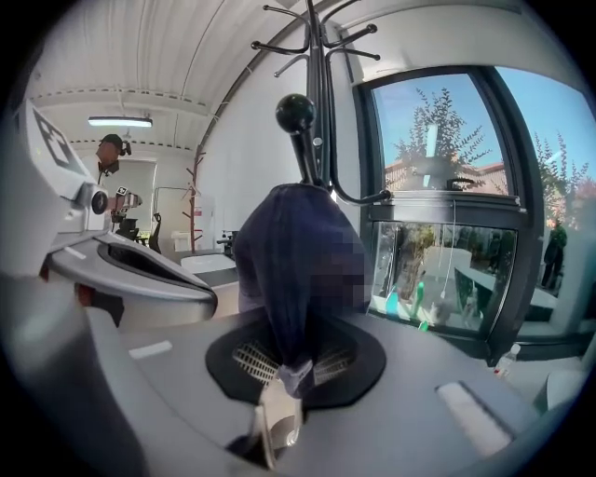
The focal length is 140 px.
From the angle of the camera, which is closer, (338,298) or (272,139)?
(338,298)

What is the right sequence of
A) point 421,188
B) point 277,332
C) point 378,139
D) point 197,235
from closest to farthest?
1. point 277,332
2. point 421,188
3. point 378,139
4. point 197,235

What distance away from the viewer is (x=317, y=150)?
0.16m

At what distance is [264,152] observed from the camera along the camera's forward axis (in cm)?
70.4

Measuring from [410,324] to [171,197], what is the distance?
365.9cm

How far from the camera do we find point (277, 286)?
8.4 cm

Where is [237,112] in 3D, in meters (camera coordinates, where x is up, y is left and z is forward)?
(1.243, 0.633, 1.067)

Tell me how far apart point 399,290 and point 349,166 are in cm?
66.9

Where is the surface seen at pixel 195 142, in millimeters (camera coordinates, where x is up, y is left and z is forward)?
(1934, 2156, 2164)

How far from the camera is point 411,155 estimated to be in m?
0.48

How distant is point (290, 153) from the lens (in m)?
0.57

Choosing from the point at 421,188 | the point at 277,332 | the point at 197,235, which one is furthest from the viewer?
the point at 197,235

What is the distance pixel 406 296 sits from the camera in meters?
0.60

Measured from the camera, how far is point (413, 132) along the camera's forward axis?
0.45 meters

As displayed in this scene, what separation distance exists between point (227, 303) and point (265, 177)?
61.6 centimetres

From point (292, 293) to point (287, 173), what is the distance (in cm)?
59.2

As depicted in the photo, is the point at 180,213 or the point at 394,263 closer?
the point at 394,263

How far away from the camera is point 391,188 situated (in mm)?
557

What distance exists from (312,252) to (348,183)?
1.886ft

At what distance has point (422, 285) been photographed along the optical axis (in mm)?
542

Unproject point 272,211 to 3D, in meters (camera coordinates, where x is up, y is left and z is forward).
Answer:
(0.017, 0.019, 0.093)

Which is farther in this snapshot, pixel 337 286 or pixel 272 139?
pixel 272 139

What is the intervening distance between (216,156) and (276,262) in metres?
1.89
